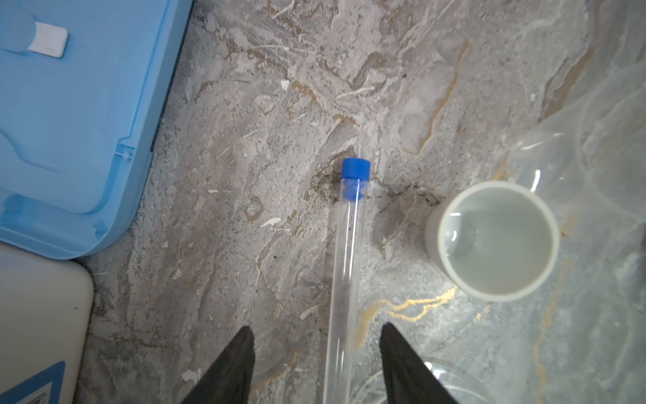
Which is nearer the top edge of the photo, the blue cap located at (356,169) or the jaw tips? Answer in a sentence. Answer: The blue cap located at (356,169) is closer to the top edge than the jaw tips.
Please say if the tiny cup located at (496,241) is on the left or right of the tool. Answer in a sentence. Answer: Compared with the jaws, the tiny cup located at (496,241) is off to the right.
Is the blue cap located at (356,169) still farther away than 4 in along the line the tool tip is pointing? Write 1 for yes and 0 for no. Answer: 0
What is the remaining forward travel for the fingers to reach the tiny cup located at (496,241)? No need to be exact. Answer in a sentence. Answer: Counting only the direction the gripper points, the tiny cup located at (496,241) is ahead of the jaw tips by 1 in.
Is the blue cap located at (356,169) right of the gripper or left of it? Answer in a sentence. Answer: In this image, the blue cap located at (356,169) sits on the gripper's right.
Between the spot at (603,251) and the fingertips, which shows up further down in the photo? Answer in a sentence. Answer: In the photo, the fingertips appear further down.
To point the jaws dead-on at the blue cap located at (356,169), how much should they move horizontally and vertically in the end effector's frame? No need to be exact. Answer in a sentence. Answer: In the tool frame, pointing the fingers straight at the blue cap located at (356,169) calls for a shift of 1 in right and 2 in up.
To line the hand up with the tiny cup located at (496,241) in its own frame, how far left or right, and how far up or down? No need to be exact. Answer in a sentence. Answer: In the tool frame, pointing the fingers straight at the tiny cup located at (496,241) calls for a shift of 3 in right and 1 in up.
